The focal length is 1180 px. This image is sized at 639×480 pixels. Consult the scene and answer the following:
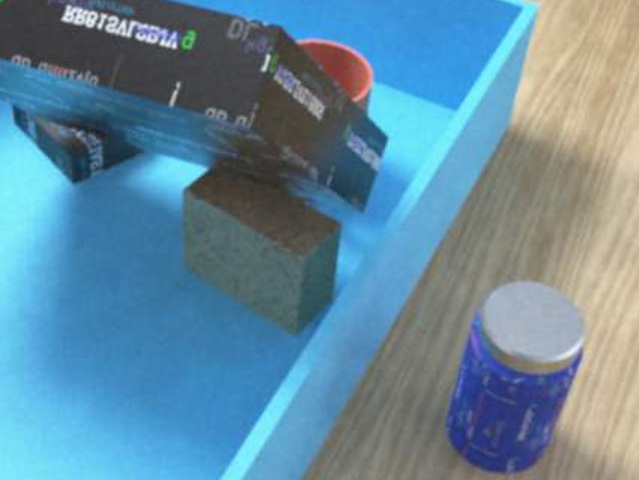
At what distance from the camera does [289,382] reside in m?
0.64

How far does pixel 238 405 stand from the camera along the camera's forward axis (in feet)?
2.52

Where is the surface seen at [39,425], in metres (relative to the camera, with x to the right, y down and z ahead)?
(-0.177, 0.117, 0.745)

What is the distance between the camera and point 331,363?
2.266 feet

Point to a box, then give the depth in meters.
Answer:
[260, 247], 0.777 meters

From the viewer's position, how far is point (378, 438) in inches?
30.13

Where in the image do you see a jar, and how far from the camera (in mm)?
[514,376], 682 mm

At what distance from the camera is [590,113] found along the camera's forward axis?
1020 mm

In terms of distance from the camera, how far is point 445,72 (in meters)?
0.98

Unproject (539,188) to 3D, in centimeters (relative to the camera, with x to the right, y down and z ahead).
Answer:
(17.5, -4.1, 94.8)

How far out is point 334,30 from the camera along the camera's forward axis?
1.00m

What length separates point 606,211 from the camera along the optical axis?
0.94 meters
